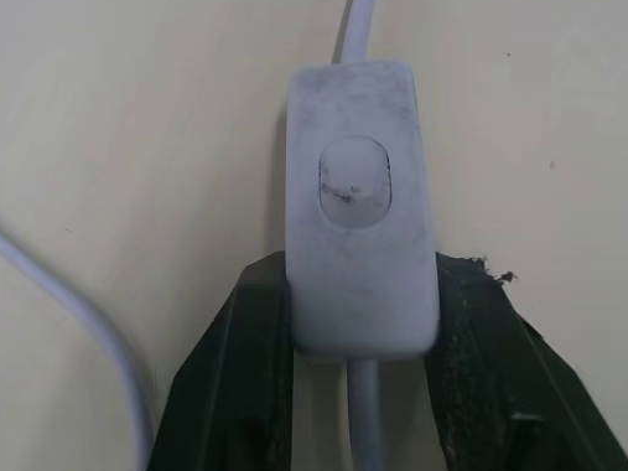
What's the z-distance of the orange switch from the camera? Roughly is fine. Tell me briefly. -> I don't see any orange switch in this image.
